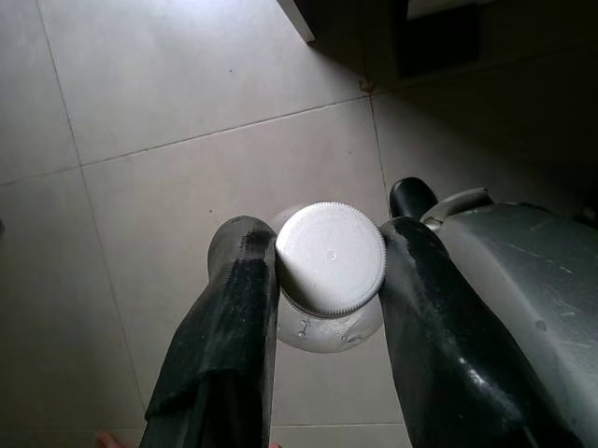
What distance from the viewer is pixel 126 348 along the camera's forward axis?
33.08 inches

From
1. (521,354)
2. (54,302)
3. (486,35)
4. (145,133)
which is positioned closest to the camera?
(521,354)

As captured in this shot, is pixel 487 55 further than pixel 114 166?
No

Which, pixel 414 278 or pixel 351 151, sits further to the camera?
pixel 351 151

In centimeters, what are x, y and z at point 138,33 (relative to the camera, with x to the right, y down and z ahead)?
(-30.5, -35.3, 69.8)

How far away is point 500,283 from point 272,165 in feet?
1.865

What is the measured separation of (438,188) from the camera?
2.069ft

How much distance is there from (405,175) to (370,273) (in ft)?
1.901

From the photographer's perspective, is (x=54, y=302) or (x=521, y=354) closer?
(x=521, y=354)

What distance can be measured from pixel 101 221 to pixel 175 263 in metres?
0.187

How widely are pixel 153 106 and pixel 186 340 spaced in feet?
2.452

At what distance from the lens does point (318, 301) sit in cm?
8.7

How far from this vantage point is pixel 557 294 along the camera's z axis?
0.427ft

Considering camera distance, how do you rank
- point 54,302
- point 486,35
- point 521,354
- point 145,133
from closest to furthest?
1. point 521,354
2. point 486,35
3. point 145,133
4. point 54,302

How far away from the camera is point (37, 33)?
2.445 feet

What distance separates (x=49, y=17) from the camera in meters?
0.733

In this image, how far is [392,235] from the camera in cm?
9.1

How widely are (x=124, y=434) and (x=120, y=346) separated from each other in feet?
0.750

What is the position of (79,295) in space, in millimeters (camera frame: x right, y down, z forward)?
(-503, 163, 848)

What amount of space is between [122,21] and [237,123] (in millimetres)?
292

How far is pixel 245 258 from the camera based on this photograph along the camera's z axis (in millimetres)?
78

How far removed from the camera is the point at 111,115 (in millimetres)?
740

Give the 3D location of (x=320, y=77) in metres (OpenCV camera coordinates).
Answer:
(0.029, -0.248, 0.641)
